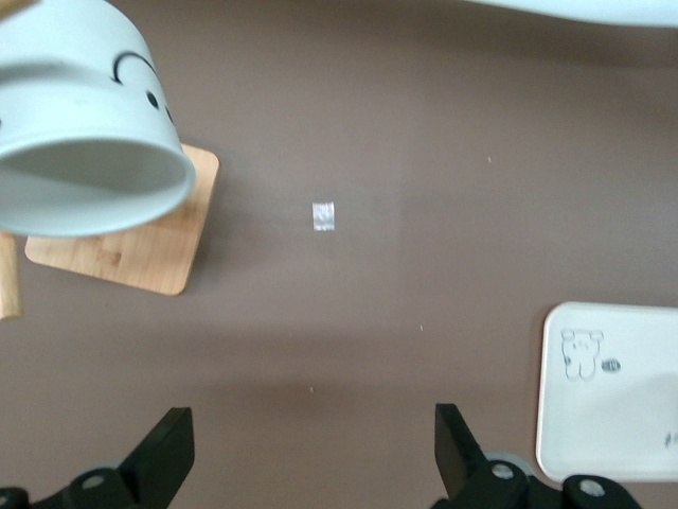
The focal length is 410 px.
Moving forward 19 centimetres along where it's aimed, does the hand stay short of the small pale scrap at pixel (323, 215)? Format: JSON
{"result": true}
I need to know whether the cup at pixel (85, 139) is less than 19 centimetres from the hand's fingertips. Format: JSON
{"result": true}
